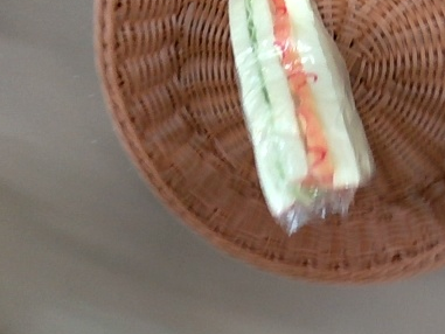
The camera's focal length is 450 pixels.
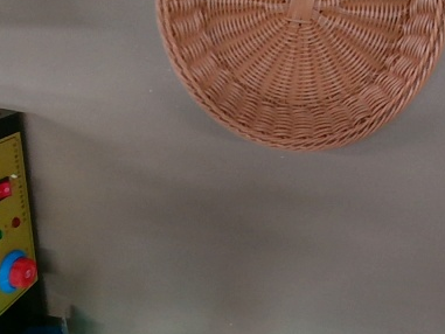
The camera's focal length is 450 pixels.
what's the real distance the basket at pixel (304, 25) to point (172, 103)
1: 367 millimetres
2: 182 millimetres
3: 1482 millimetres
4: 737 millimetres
2

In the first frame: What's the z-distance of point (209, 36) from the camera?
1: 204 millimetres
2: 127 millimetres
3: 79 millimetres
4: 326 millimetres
4

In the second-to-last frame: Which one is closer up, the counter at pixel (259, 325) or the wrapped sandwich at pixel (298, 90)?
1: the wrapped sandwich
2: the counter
1

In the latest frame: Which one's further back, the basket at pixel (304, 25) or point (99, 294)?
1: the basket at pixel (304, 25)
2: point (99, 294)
2

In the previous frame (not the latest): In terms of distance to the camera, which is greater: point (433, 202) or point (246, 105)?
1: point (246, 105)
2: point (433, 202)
2

